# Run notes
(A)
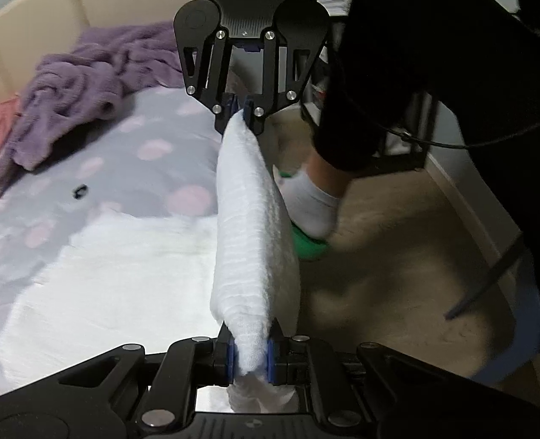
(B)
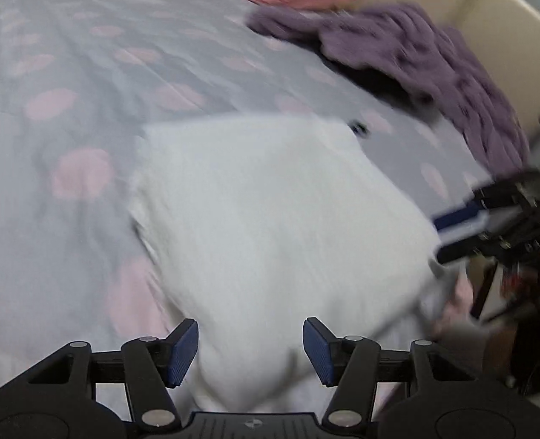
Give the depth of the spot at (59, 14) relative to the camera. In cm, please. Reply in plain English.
Roughly 53 centimeters.
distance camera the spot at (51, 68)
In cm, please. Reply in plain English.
It's about 38 centimeters away.
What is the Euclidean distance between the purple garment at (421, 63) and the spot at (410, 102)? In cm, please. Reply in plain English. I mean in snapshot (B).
It's about 12 centimeters.
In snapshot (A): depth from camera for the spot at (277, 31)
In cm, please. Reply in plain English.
Somewhere near 20 centimeters.
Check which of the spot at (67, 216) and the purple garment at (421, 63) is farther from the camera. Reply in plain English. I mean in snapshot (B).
the purple garment at (421, 63)
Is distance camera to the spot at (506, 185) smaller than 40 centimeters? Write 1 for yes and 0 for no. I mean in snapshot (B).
1
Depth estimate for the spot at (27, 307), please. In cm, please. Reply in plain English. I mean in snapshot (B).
Close to 20 centimeters.
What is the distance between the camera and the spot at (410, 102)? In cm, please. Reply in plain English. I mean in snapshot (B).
Maybe 71 centimeters.
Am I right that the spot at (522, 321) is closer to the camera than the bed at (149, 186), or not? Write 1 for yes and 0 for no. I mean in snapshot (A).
1
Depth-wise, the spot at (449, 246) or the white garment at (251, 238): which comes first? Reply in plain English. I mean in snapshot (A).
Looks like the white garment at (251, 238).
